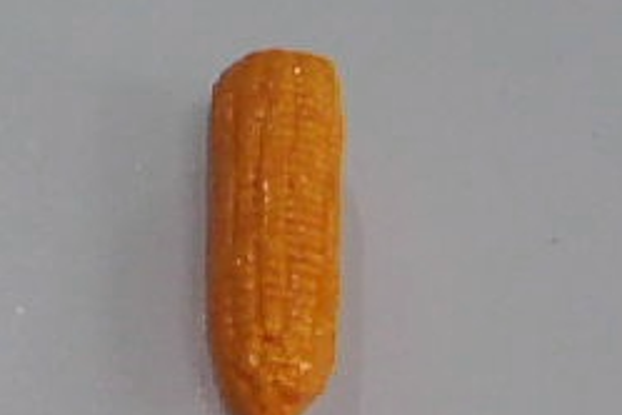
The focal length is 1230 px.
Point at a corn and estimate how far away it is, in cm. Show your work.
Position in the image: (276, 243)
Edge pixels: (206, 243), (340, 246)
Size in pixels = sqrt((340 - 206)**2 + (246 - 243)**2) = 134 px
True size ~ 4.1 cm
Distance from the camera = focal length * true size / size in pixels = 1230 * 4.1 / 134 = 37.6 cm
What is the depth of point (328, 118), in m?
0.389
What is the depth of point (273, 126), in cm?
38.3
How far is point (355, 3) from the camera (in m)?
0.473
